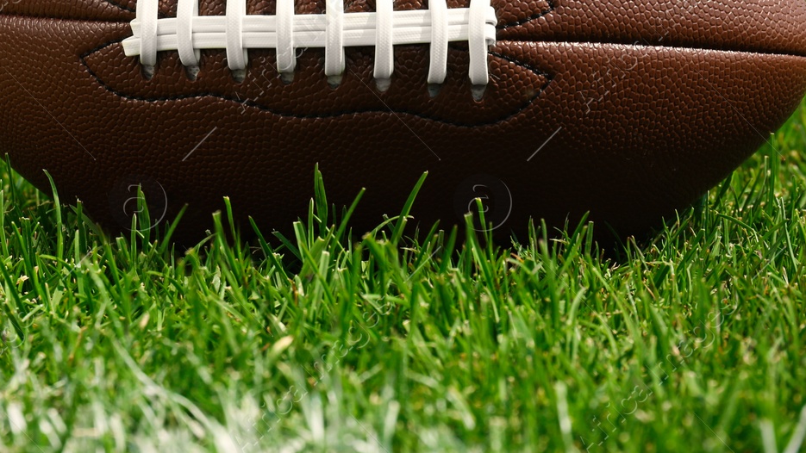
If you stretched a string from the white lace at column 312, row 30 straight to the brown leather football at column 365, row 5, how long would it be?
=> 0.018 meters.
